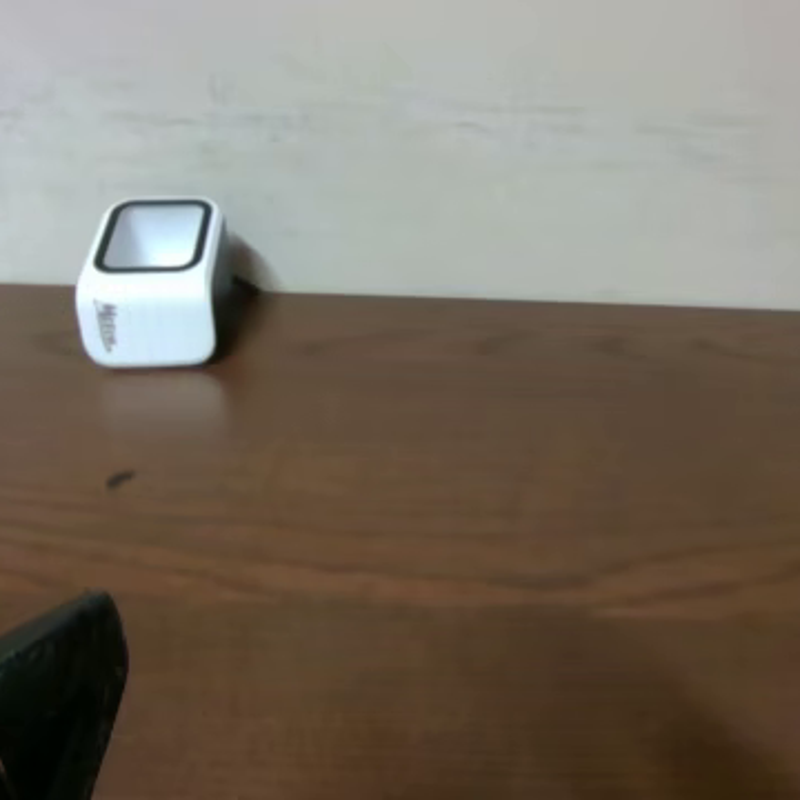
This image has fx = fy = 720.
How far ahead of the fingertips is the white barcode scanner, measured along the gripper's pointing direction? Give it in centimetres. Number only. 38.6
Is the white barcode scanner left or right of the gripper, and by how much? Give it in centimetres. 21.6 left
